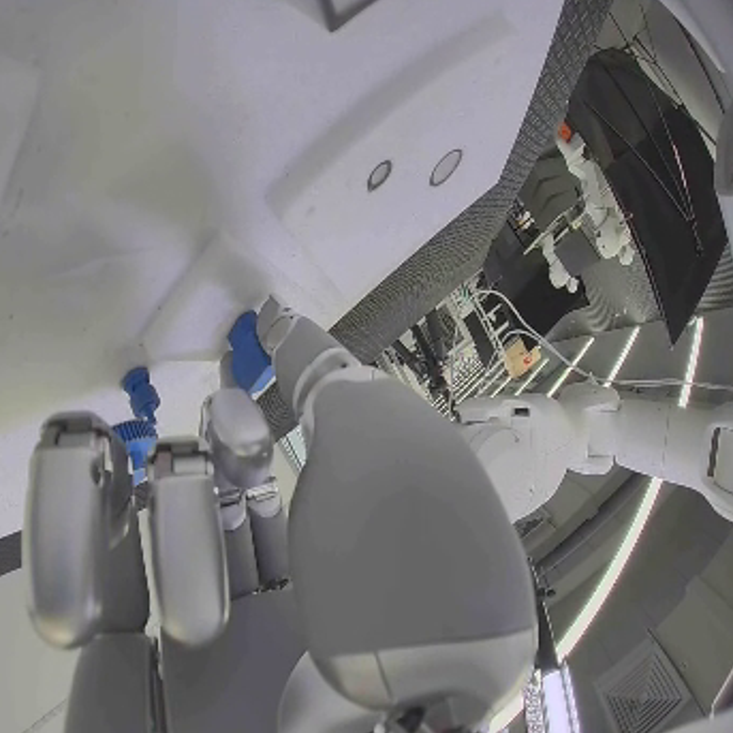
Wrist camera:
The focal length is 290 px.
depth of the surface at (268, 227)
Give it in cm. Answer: Somewhere near 10.0 cm.
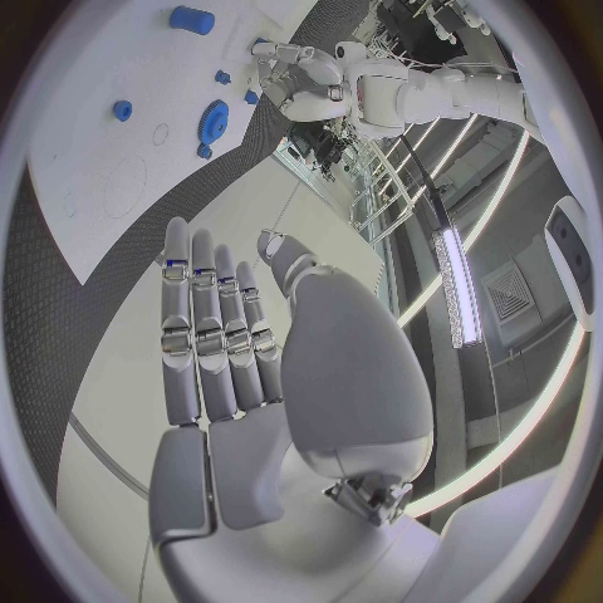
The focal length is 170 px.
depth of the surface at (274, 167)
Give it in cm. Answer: Somewhere near 127.8 cm.
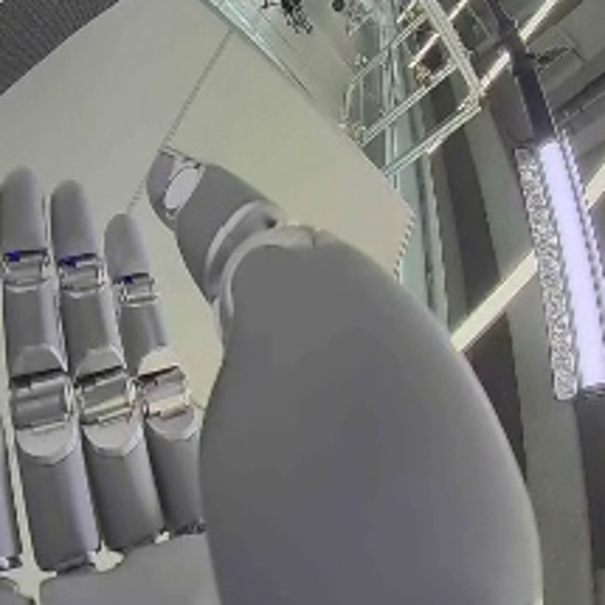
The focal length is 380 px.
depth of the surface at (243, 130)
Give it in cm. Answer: Somewhere near 136.0 cm.
